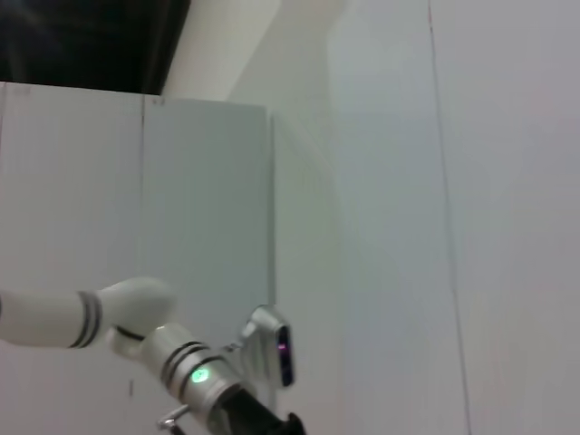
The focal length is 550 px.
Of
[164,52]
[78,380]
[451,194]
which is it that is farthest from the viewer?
[164,52]

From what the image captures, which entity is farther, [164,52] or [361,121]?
[164,52]

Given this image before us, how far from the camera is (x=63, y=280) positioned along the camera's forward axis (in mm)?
1434

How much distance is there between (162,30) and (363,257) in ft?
9.527

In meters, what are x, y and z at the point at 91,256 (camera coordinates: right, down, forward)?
(-0.541, 0.097, 1.466)

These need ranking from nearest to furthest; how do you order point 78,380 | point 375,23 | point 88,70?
point 375,23
point 78,380
point 88,70

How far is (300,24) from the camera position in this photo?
4.765ft

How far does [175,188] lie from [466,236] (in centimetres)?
99.5

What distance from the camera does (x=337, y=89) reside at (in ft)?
3.924

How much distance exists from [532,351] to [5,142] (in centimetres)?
138.9

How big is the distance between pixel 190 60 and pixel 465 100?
251.3 cm

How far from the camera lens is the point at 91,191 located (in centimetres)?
150.7

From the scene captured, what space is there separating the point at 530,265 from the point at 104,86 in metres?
4.187

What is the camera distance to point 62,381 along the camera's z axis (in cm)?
137.7

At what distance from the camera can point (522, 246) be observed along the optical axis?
0.668 metres

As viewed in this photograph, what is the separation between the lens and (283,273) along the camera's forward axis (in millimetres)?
1493

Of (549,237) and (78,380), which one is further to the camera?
(78,380)

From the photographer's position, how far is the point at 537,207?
64.8 centimetres

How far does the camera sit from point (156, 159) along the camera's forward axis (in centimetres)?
157.2

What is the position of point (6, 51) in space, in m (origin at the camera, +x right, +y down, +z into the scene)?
(-2.115, -1.233, 4.050)

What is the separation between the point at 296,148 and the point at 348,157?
1.141 feet

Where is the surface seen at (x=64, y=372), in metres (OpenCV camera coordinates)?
(-0.577, 0.381, 1.383)

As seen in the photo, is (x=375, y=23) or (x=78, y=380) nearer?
(x=375, y=23)
